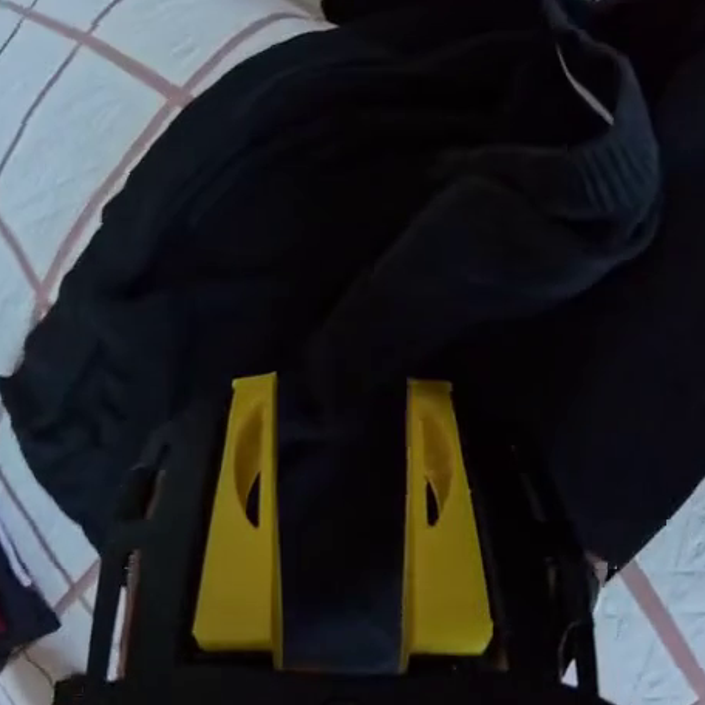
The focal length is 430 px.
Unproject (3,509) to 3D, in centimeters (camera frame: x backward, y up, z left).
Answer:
(-43.8, -20.3, 46.6)

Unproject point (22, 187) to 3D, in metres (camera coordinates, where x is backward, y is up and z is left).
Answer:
(-0.425, 0.215, 0.406)

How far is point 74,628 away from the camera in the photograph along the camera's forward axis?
0.394 meters

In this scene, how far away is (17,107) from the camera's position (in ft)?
1.477

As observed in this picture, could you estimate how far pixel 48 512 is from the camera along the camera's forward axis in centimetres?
40.6

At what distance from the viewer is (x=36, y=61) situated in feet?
1.462

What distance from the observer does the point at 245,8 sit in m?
0.334

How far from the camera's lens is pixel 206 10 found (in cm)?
34.8

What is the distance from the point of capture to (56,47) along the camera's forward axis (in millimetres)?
432

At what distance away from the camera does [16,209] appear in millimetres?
428

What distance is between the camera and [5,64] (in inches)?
18.57
